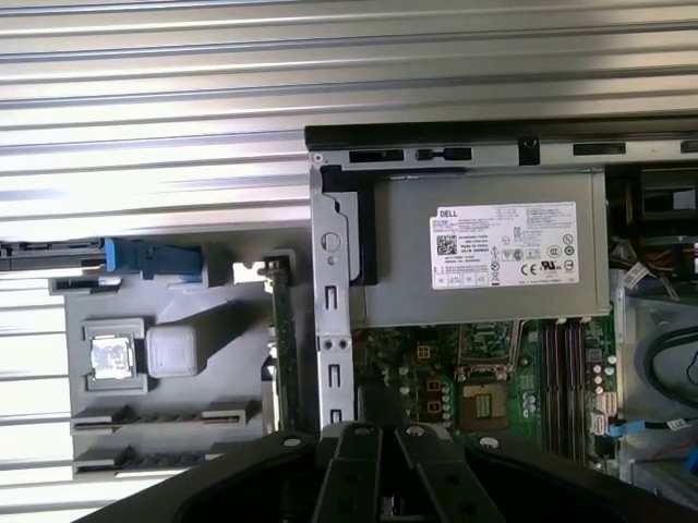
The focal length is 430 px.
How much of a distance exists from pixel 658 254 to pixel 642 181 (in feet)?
0.523

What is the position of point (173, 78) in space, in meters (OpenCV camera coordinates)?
(-0.155, -0.166, 0.377)

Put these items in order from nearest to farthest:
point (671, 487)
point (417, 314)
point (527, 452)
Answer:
1. point (527, 452)
2. point (417, 314)
3. point (671, 487)

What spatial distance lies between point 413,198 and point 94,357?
0.998ft

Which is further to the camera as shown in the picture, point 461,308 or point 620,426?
point 620,426

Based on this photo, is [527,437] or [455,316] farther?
[527,437]

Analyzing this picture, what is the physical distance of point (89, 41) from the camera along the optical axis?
0.377 metres

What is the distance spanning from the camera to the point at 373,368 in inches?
14.34

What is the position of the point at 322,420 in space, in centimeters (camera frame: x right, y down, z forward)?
(-1.3, 7.5, 20.9)

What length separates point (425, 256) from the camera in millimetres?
223

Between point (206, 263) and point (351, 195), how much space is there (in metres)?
0.173

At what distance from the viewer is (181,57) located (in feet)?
1.237

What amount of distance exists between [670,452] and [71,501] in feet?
1.766

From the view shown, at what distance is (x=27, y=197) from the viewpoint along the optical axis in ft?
1.239

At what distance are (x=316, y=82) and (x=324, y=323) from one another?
0.255 m

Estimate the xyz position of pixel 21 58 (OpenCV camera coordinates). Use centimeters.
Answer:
(-29.0, -18.4, 37.6)

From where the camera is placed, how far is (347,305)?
209mm

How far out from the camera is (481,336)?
367 millimetres

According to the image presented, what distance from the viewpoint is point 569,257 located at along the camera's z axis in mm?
224

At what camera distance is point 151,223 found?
0.378 metres

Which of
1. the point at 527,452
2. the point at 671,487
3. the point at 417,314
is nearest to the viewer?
the point at 527,452

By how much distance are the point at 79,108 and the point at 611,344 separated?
1.675 ft

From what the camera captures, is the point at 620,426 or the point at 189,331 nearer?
the point at 189,331
